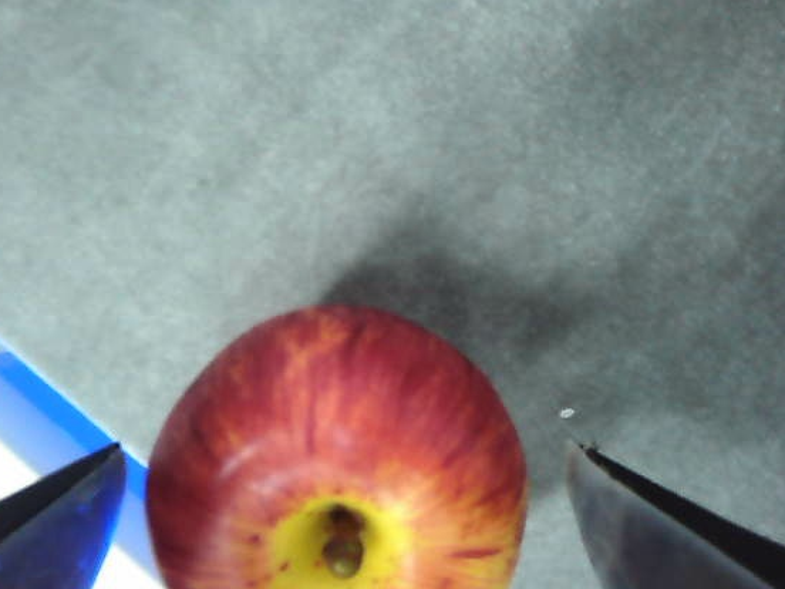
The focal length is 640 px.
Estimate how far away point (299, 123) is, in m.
0.157
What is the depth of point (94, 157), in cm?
16.9
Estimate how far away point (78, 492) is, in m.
0.106
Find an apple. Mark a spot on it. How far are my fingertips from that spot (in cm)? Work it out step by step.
Where the fingertips would meet: pixel (355, 460), depth ≈ 13.4 cm
Apple: pixel (339, 477), depth ≈ 10.2 cm
Forward = object depth − fingertip depth = 10.2 − 13.4 = -3.2 cm
Right of the fingertips ≈ -0.2 cm
Down from the fingertips ≈ -0.3 cm
Total distance = √(forward² + right² + down²) = √((-3.2)² + (-0.2)² + (-0.3)²) = 3.2 cm
